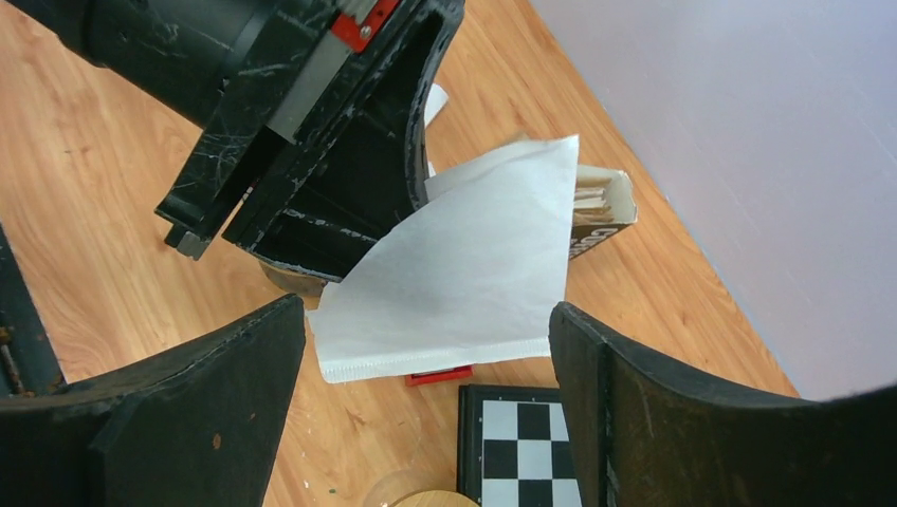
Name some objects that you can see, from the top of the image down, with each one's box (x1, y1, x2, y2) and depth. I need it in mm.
1. small cardboard box: [569, 165, 637, 259], 460 mm
2. small red box: [405, 365, 473, 387], 459 mm
3. black and white checkerboard: [458, 386, 581, 507], 443 mm

